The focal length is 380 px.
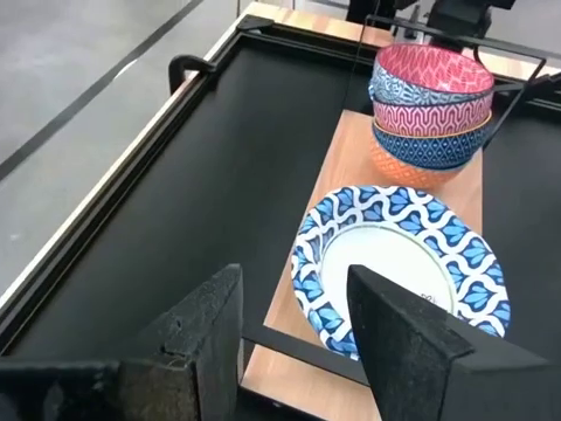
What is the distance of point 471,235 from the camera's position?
36.8 cm

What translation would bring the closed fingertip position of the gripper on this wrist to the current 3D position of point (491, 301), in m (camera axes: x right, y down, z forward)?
(0.176, 0.058, 0.221)

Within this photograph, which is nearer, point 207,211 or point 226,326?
point 226,326

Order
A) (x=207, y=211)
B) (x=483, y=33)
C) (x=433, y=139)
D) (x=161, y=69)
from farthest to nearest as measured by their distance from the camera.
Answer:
(x=161, y=69) > (x=483, y=33) > (x=207, y=211) > (x=433, y=139)

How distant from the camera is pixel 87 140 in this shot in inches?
66.78

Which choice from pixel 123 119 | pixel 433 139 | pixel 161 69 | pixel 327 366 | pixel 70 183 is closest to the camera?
pixel 327 366

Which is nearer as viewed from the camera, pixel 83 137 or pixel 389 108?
pixel 389 108

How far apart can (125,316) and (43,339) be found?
79 millimetres

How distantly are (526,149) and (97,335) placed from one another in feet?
2.13

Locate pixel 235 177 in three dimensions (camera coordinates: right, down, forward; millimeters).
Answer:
(-62, -45, 514)

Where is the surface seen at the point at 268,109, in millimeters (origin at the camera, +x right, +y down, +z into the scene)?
(-21, -162, 609)

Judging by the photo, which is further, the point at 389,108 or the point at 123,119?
the point at 123,119

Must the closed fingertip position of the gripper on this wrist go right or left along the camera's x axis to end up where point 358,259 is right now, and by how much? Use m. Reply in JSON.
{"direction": "right", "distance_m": 0.073}

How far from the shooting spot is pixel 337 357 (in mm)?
312

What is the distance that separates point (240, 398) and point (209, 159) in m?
0.32

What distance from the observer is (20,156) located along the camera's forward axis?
1.60 m

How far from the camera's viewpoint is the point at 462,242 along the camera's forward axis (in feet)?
1.22

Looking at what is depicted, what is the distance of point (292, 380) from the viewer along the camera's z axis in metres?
0.32

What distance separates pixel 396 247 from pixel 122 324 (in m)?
0.29

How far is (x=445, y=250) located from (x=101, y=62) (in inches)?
88.56

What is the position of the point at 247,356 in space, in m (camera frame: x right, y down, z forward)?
(-0.031, 0.133, 0.343)

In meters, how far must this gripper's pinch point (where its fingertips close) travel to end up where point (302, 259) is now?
0.23

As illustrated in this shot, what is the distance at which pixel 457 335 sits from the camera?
0.219 feet

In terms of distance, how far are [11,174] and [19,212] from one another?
0.23 m

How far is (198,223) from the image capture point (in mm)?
460

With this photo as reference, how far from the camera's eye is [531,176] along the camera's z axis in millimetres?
566

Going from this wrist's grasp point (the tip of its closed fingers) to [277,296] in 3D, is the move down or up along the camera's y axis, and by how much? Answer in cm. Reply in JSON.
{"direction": "down", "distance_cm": 6.6}
